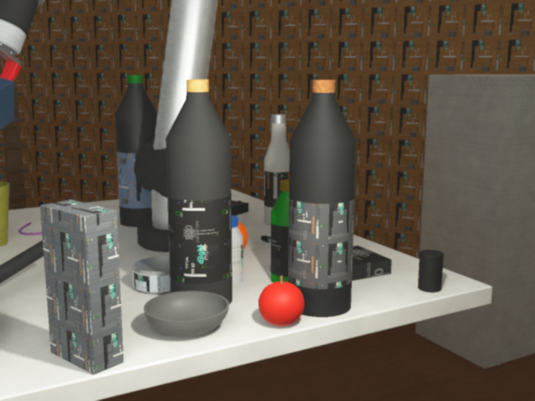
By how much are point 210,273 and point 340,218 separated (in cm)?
19.1

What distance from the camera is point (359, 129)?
333.4 cm

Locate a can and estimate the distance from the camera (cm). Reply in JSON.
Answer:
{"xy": [151, 276], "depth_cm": 93.0}

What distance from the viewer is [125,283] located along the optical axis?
98.6 centimetres

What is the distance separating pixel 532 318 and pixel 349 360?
801 millimetres

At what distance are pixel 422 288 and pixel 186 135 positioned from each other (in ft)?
1.369

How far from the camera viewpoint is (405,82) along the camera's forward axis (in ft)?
10.521

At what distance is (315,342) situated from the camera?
830 mm

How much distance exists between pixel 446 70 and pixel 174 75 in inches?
90.13

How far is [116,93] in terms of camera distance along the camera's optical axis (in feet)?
12.441

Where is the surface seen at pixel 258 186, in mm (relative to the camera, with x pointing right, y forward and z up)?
(-49, 3592, 77)

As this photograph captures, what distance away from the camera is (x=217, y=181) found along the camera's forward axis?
2.777 feet

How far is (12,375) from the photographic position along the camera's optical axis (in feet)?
2.269

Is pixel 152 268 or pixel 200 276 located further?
pixel 152 268

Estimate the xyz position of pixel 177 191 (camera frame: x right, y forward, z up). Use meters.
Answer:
(-0.119, 0.847, 0.012)

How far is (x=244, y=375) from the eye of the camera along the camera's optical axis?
8.463 ft

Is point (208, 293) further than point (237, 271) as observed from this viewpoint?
No
